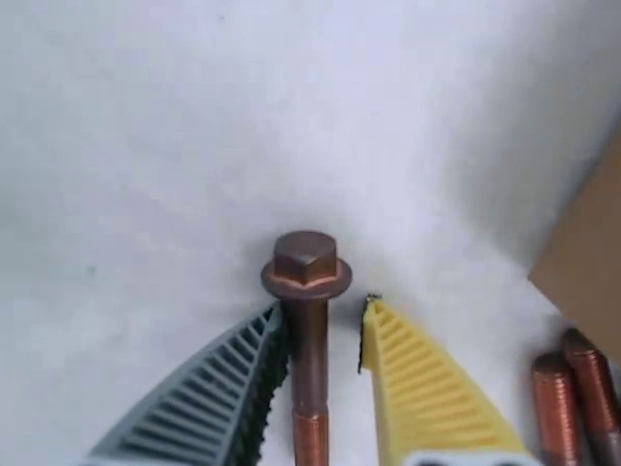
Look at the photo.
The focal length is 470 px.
Relative to the camera, the point at (333, 354) sits at a depth of 13.1 cm.
Relative to the camera, the bolt @ (307, 327) sits at a depth of 11.5 cm.
Relative to the camera, the point at (223, 296) sits at a depth of 12.4 cm.
Relative to the camera, the point at (183, 404) sits at a depth of 9.1 cm.
Relative to the camera, the point at (536, 79) sits at a depth of 10.8 cm.
Relative to the camera, the point at (101, 141) sits at a depth of 11.1 cm.
The camera's distance to the point at (80, 68) comes out to 10.6 cm.
